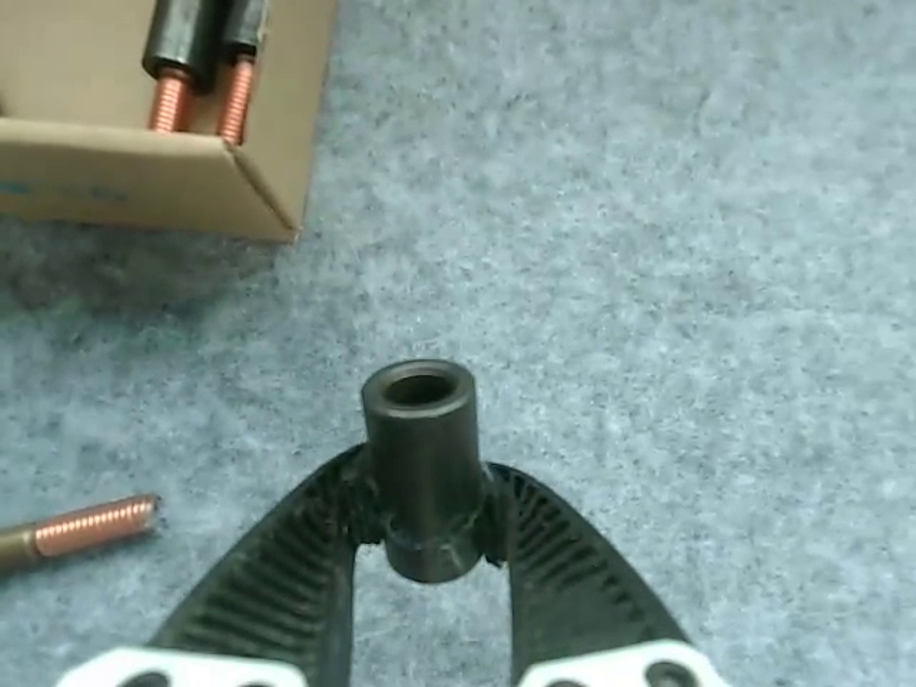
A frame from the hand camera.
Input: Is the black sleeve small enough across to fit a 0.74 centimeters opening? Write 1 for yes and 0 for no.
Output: 0
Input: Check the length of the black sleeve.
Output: 3.8 centimeters
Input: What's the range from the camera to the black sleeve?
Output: 10.1 centimeters
